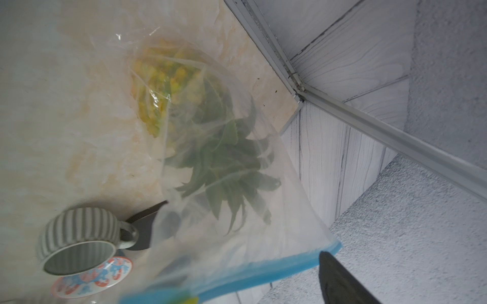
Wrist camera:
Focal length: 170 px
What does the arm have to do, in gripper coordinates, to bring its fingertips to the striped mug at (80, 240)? Left 25.7 cm; down 12.8 cm; forward 11.8 cm.
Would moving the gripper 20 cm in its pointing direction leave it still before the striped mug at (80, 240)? No.
